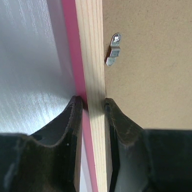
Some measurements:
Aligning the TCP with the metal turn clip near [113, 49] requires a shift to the right.
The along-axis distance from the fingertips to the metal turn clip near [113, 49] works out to 1.4 cm.
